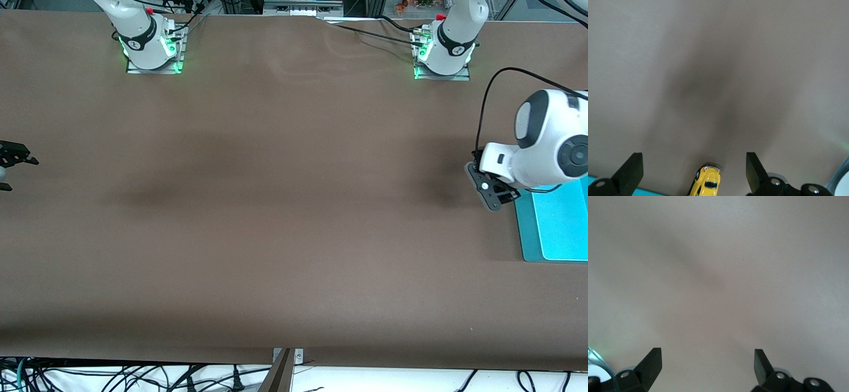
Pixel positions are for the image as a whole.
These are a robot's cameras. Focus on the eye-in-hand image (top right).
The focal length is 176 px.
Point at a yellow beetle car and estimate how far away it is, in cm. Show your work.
Location: (707, 183)
Opposite edges: (695, 178), (718, 184)
Size in pixels = √((718 − 695)² + (184 − 178)²) = 24 px
Real size ≈ 4.7 cm
Distance = focal length × real size / size in pixels = 176 × 4.7 / 24 = 34.5 cm
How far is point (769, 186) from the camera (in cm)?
10.0
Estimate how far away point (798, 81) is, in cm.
34.2
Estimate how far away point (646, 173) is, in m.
0.322
